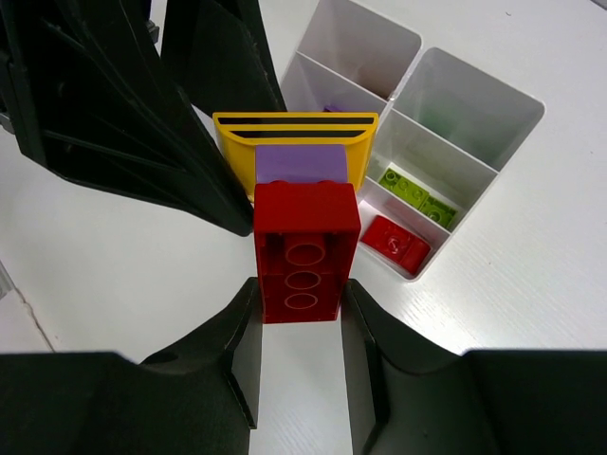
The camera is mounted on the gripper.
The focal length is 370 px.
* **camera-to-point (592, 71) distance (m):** 0.369
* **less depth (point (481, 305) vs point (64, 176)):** point (64, 176)
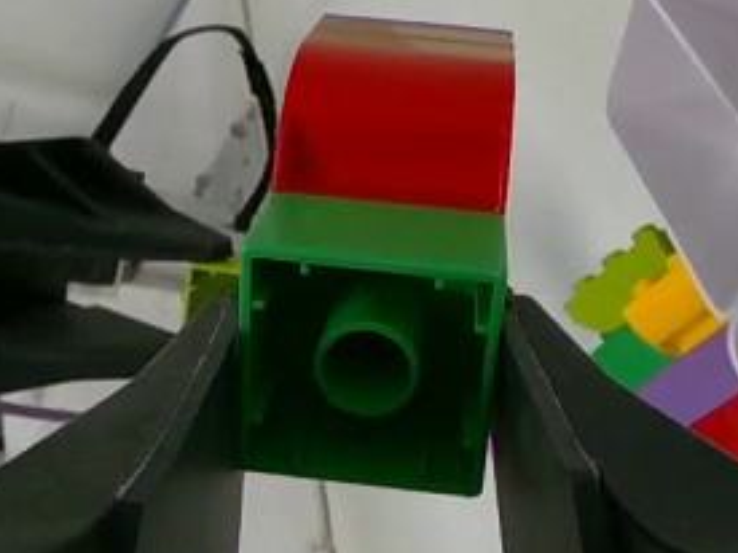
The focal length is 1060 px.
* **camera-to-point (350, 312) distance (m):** 0.128
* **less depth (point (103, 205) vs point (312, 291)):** point (312, 291)
